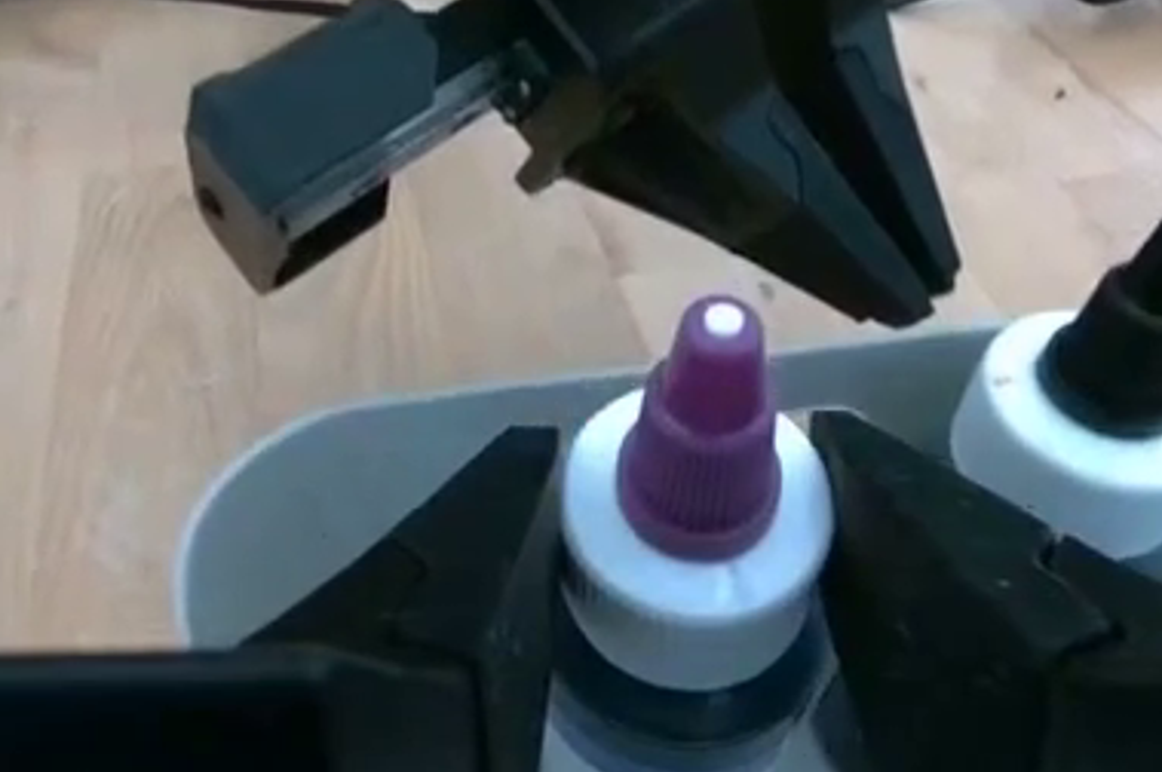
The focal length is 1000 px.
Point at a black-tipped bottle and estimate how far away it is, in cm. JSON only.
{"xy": [1102, 405], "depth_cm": 10.7}
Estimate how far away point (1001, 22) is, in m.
0.360
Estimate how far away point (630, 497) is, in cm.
9.3
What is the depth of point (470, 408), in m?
0.138
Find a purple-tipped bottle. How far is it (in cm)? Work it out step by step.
Location: (700, 488)
Edge pixels: (569, 556), (817, 572)
Span in the image = √((817 - 569)² + (572 - 556)²) = 249 px
True span ≈ 2.3 cm
Distance from the camera = focal length · true span / span in the image = 1000 · 2.3 / 249 = 9.2 cm
